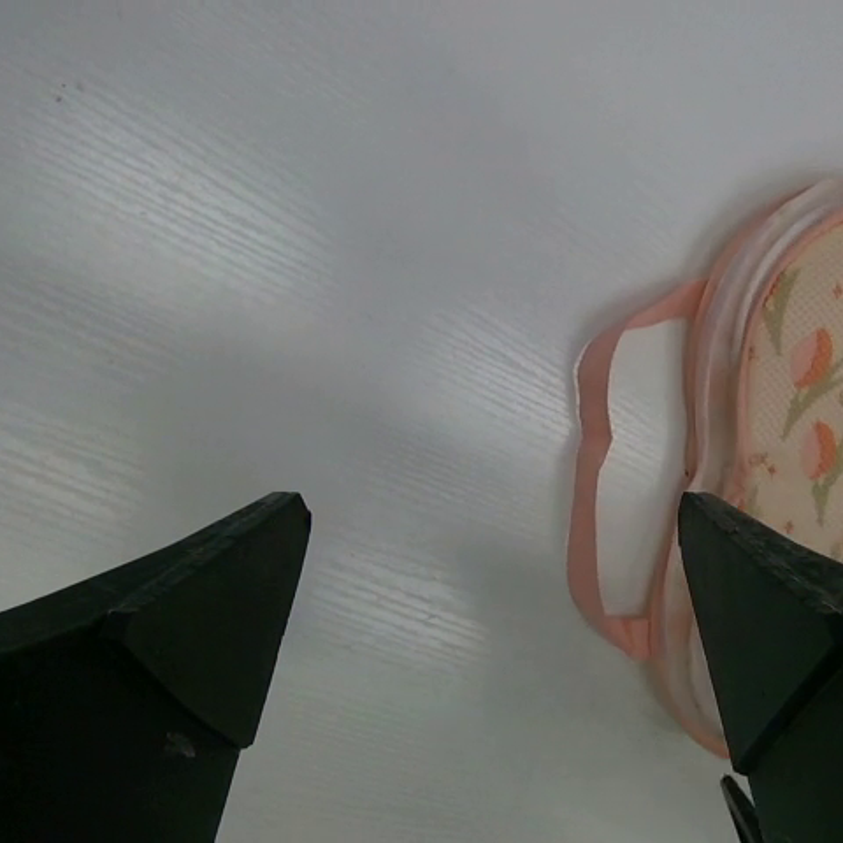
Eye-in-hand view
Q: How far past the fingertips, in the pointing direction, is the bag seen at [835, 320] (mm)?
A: Still 161 millimeters.
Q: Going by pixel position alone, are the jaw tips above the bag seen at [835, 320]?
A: No.
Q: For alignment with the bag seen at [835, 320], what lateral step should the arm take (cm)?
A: My estimate is 15.6 centimeters right.
